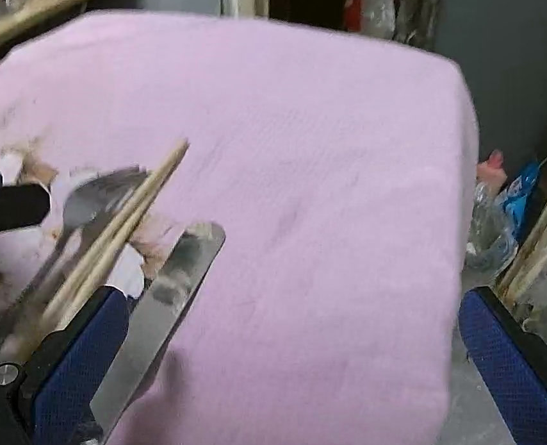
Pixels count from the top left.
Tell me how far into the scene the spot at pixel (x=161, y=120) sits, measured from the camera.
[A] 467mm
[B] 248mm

B

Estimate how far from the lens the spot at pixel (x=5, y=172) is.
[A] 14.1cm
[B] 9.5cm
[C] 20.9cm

C

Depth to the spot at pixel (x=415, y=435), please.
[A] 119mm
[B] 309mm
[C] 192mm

A

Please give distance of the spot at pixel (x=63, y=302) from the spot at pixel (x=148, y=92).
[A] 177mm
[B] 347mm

A

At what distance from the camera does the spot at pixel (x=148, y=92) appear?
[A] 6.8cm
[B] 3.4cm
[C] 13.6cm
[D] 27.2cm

D

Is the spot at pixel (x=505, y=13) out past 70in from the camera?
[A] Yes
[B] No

B

